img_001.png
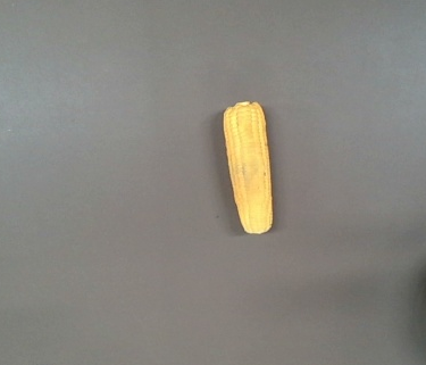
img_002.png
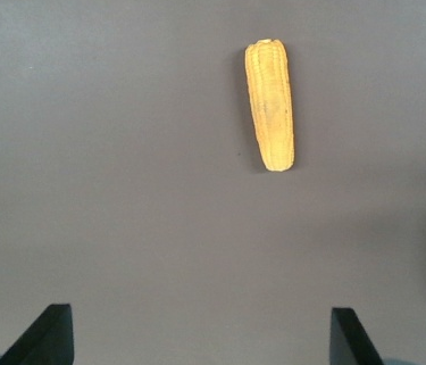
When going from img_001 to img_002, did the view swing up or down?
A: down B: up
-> A: down
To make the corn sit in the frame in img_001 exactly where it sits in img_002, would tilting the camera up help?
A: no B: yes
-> A: no
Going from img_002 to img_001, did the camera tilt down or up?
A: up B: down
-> A: up
